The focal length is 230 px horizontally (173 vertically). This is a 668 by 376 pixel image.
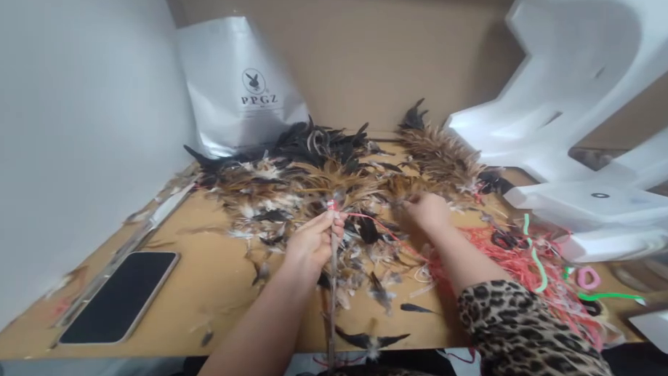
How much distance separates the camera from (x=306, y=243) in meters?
0.303

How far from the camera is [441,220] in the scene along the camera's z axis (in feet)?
1.208

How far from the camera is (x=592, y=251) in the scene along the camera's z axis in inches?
13.83

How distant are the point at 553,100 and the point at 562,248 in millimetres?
546

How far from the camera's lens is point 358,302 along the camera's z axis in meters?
0.323

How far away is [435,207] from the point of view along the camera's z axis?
385mm

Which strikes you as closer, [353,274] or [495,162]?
[353,274]

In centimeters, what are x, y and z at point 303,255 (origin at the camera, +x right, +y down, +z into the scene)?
(-4.0, 12.0, 29.4)

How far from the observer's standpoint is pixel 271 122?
0.604 meters

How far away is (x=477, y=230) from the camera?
441 mm

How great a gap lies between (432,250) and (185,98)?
67.0cm

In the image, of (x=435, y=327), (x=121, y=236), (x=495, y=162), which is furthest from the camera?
(x=495, y=162)

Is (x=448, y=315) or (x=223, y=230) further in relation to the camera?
(x=223, y=230)

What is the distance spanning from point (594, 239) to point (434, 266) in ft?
0.944

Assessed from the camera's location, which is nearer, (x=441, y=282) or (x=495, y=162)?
(x=441, y=282)

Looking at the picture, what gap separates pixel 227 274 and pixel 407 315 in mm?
299

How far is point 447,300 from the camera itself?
32.5 cm

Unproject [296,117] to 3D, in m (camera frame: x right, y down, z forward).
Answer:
(-0.094, -0.237, 0.637)

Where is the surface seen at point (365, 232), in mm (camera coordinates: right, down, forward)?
(62, 114, 427)

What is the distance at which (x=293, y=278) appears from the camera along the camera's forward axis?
10.84 inches

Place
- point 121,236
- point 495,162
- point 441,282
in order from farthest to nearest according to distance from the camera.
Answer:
point 495,162 > point 121,236 > point 441,282

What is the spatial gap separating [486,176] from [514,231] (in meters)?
0.230

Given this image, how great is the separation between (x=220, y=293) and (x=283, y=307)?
0.145 metres
